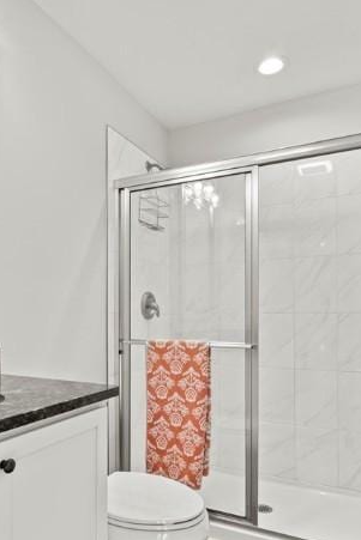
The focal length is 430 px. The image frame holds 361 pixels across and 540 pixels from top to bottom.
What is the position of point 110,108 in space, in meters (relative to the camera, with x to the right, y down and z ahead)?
(-0.39, -0.87, 2.43)

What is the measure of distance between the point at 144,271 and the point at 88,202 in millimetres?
526

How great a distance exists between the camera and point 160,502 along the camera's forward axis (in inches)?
60.8

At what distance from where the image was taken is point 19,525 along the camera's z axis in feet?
2.88

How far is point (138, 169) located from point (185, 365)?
1.26 meters

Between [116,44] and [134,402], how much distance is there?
1.82m

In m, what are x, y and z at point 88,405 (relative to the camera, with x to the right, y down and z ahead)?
(-0.25, 0.37, 1.12)

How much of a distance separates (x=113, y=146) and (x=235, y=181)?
2.32 feet

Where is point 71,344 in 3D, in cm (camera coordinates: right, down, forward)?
(-51, 35, 194)

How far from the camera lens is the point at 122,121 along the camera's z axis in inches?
101

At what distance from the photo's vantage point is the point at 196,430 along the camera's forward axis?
6.62 feet

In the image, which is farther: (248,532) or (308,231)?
(308,231)

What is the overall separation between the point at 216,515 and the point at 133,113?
229cm

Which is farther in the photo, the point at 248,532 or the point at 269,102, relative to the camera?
the point at 269,102

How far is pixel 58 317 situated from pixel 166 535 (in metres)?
0.98

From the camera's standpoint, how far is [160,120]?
305 centimetres

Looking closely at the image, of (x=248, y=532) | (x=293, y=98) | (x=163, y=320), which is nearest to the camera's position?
(x=248, y=532)

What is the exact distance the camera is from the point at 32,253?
175 centimetres

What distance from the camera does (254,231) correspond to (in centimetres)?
217

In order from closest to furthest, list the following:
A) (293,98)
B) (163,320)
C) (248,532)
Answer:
(248,532), (163,320), (293,98)

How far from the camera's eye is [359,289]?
2.65 meters

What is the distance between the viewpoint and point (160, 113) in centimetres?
295

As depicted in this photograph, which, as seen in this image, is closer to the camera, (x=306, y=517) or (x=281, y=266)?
(x=306, y=517)
